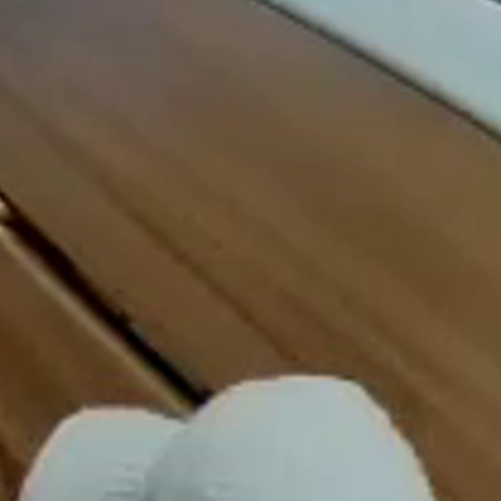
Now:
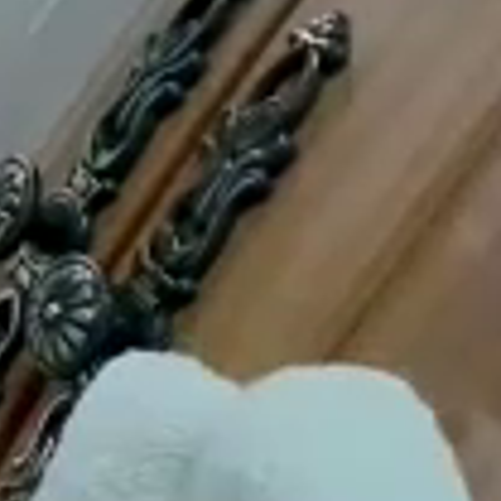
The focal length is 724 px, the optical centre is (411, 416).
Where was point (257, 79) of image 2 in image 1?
out of view
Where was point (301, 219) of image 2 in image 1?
out of view
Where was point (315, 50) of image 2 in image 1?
out of view
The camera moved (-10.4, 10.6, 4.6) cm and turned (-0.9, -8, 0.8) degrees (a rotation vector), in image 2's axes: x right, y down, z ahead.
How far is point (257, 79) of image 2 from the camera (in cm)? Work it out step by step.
Match in image 1: out of view, so can't triangulate
Depth by eye ≈ 13.9 cm
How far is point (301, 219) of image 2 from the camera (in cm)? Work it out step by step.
Match in image 1: out of view, so can't triangulate
Depth by eye ≈ 13.4 cm
